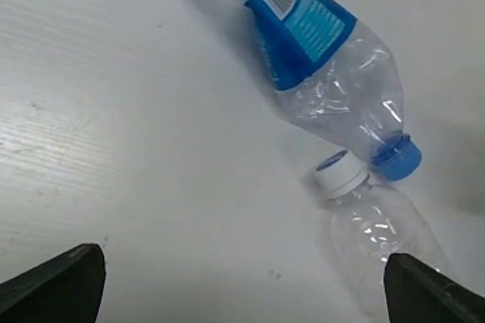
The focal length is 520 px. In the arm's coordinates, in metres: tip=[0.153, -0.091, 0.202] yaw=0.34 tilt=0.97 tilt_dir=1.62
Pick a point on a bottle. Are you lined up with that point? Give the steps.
Bottle: at (331, 67)
Spot straight below the gripper: (137, 238)
Error right in the picture ~ 0.112 m
Error up in the picture ~ 0.110 m
Picture right, in the arm's axes = (cos(yaw), sin(yaw)) = (cos(0.34), sin(0.34)) = (0.943, 0.333)
Picture up, in the arm's axes = (-sin(yaw), cos(yaw)) = (-0.333, 0.943)
Move = error right * picture right + error up * picture up = 0.112 * (0.943, 0.333) + 0.110 * (-0.333, 0.943) = (0.069, 0.141) m
Goal = tip + move = (0.153, -0.091) + (0.069, 0.141) = (0.222, 0.050) m
Length of the move = sqrt(0.069**2 + 0.141**2) = 0.157 m
Lined up (within 0.02 m)? 0.157 >= 0.02, so no
